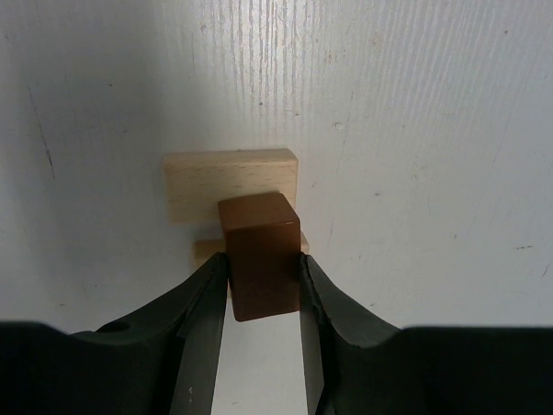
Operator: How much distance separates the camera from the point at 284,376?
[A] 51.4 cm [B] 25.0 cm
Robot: [B] 25.0 cm
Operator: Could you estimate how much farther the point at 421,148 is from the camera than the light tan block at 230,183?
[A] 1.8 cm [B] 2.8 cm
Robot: [B] 2.8 cm
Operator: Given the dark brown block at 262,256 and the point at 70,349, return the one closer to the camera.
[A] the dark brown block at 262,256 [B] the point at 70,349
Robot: [B] the point at 70,349
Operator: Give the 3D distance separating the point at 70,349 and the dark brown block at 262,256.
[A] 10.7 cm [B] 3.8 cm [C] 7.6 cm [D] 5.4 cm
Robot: [A] 10.7 cm
